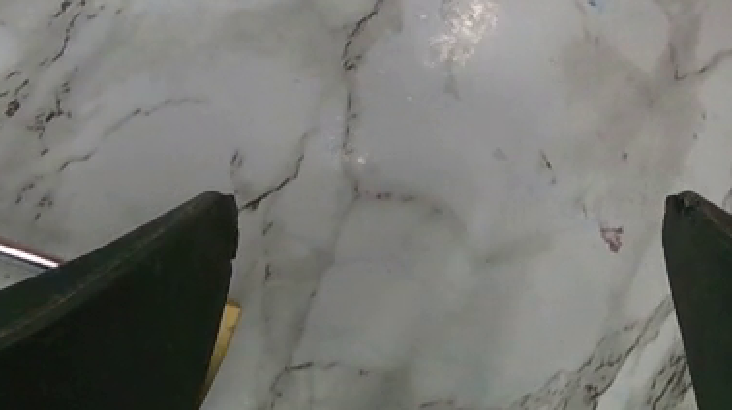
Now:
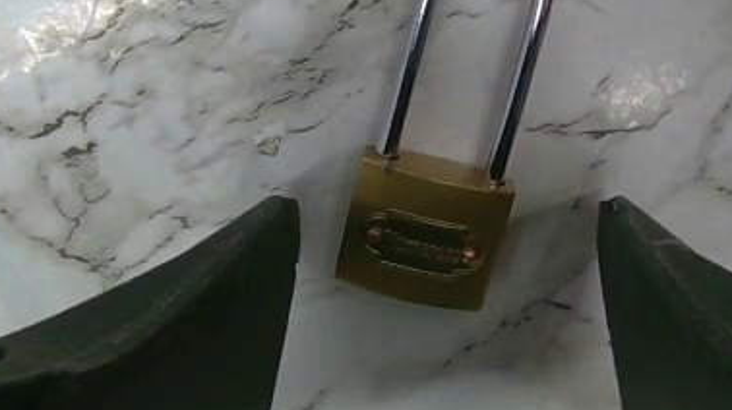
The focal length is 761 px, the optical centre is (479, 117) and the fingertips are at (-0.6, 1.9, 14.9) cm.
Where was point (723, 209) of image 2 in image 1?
[390, 211]
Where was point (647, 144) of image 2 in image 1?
[300, 190]
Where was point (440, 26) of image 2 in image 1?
[57, 182]
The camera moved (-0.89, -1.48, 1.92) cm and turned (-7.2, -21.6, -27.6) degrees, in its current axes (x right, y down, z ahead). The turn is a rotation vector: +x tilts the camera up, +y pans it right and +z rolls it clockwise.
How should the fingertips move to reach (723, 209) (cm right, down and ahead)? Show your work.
Match in image 1: (390, 211)
Lens distortion: small
Corrected for the turn = (390, 211) rotated by (7.2, 21.6, 27.6) degrees = (659, 135)
Disparity in y = 135 - 209 = -74 px
Pixels from centre = 135 - 117 = 18 px
Depth = (focal length * move down - pixels from centre * move ahead) / disparity = (761 * (-1.48) - 18 * 1.92) / (-74) = (-1126.28 - 34.56) / (-74) = -1160.84 / (-74) = 15.7 cm
Right of the camera = (x - centre x) * depth / focal length = (723 - 479) * 15.7 / 761 = 5.0 cm
Down from the camera = (y - centre y) * depth / focal length = (209 - 117) * 15.7 / 761 = 1.9 cm
From the fingertips = (right, down, depth) - fingertips = (5.0, 1.9, 15.7) - (-0.6, 1.9, 14.9) = (5.6, 0.0, 0.8) cm
Between the fingers? no
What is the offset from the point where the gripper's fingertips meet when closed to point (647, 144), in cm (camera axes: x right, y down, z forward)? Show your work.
Match in image 1: (300, 190)
Lens distortion: small
Corrected for the turn = (300, 190) rotated by (7.2, 21.6, 27.6) degrees = (590, 75)
Disparity in y = 75 - 144 = -69 px
Pixels from centre = 75 - 117 = -42 px
Depth = (focal length * move down - pixels from centre * move ahead) / disparity = (761 * (-1.48) - (-42) * 1.92) / (-69) = (-1126.28 - (-80.64)) / (-69) = -1045.64 / (-69) = 15.2 cm
Right of the camera = (x - centre x) * depth / focal length = (647 - 479) * 15.2 / 761 = 3.4 cm
Down from the camera = (y - centre y) * depth / focal length = (144 - 117) * 15.2 / 761 = 0.5 cm
From the fingertips = (right, down, depth) - fingertips = (3.4, 0.5, 15.2) - (-0.6, 1.9, 14.9) = (4.0, -1.4, 0.3) cm
Between the fingers? maybe
